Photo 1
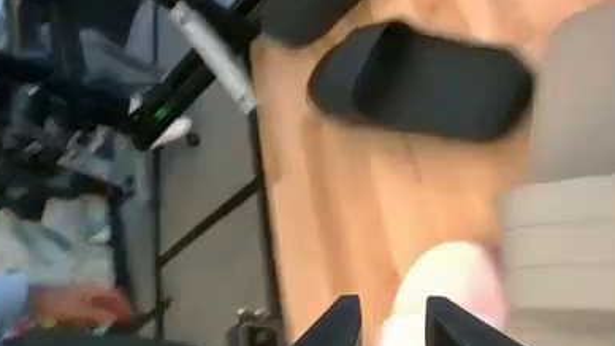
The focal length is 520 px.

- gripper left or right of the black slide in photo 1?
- left
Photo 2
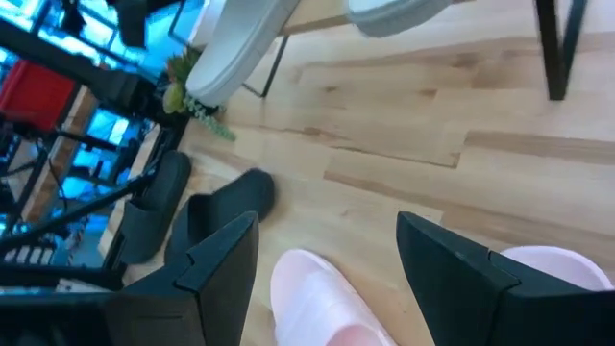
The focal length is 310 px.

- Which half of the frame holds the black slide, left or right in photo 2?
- left
